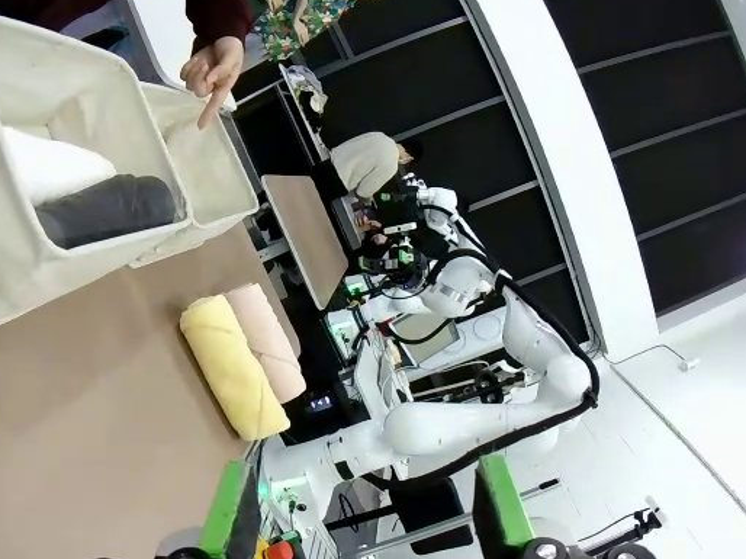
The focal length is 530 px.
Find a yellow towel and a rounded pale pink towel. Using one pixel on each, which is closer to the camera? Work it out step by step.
Yellow towel: at (214, 336), depth ≈ 70.0 cm
Rounded pale pink towel: at (269, 344), depth ≈ 87.6 cm
Depths: 70.0 < 87.6
Closer to the camera: yellow towel
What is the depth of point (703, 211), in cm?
389.6
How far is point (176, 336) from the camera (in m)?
0.696
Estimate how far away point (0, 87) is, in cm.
38.4
